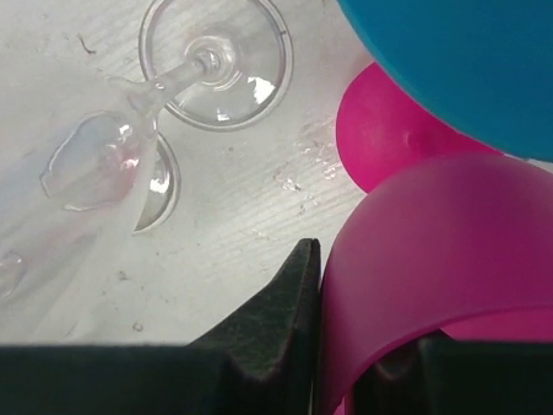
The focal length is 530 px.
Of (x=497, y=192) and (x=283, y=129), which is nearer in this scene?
(x=497, y=192)

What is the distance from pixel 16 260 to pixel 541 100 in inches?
11.75

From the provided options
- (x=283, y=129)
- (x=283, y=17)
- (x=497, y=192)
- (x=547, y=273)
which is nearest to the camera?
(x=547, y=273)

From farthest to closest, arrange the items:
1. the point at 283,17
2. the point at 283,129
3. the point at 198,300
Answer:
the point at 198,300 > the point at 283,129 > the point at 283,17

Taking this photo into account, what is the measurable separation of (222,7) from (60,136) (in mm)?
104

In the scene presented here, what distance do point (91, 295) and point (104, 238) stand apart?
0.04 metres

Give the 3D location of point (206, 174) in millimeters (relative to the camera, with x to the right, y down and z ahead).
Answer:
(-33, -16, 268)

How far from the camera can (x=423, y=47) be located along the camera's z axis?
69 millimetres

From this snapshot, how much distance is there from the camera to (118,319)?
317 mm

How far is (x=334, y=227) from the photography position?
0.27 meters

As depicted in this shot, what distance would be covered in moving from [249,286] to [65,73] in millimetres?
139

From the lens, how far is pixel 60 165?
10.93 inches

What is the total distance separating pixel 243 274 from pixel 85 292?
3.62 inches

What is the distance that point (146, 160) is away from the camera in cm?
26.9

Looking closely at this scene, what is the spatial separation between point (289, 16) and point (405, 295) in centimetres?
17.7

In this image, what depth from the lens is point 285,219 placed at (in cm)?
27.1

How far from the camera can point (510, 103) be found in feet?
0.23

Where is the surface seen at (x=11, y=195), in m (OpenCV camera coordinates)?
(-0.134, -0.006, 0.289)

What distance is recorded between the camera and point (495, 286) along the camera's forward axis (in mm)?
74

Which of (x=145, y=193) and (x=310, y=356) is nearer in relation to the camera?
(x=310, y=356)

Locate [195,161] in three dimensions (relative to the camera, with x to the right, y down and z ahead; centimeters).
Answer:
(-3.9, -2.3, 26.6)

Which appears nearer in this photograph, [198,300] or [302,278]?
[302,278]

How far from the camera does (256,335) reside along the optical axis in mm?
84
